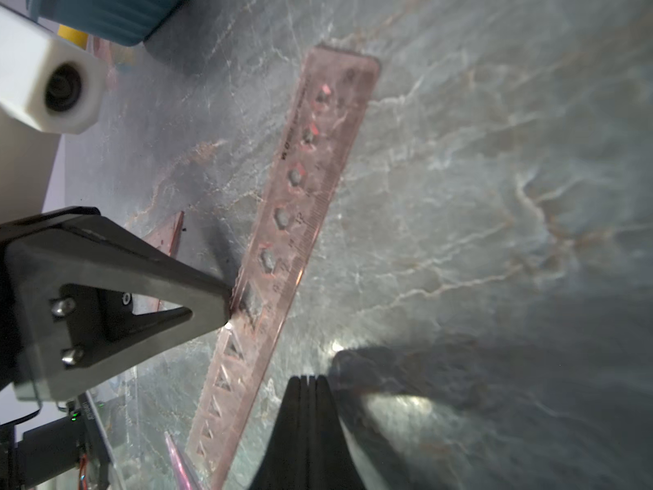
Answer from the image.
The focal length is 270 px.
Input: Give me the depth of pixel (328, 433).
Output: 7.0 centimeters from the camera.
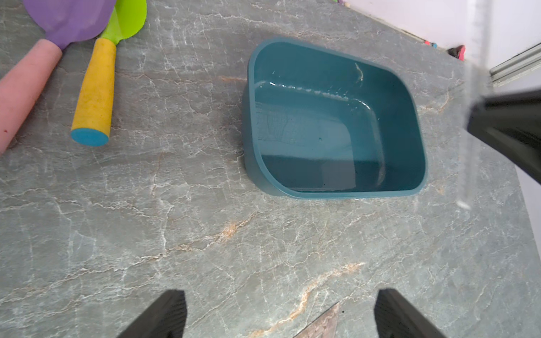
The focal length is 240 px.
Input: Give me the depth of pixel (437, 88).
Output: 48.3 centimeters from the camera.
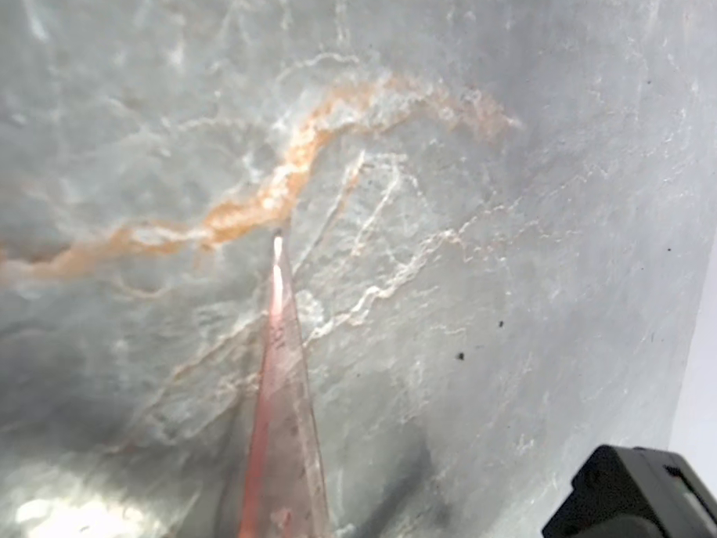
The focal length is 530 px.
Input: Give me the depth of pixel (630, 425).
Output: 39.1 centimeters from the camera.
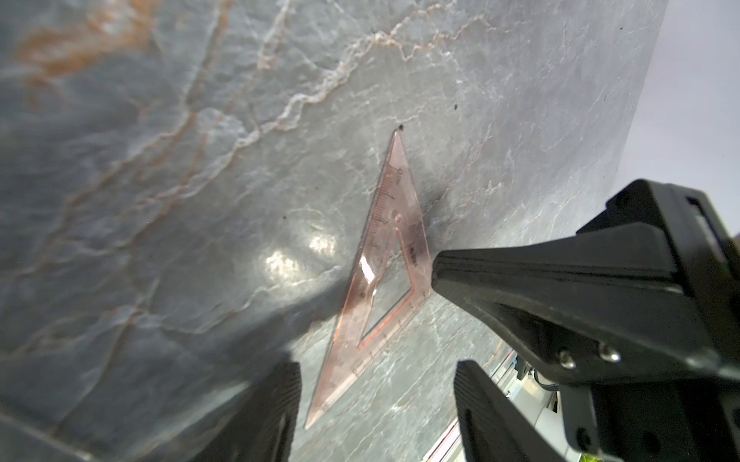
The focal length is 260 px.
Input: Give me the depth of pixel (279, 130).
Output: 7.2 centimeters from the camera.
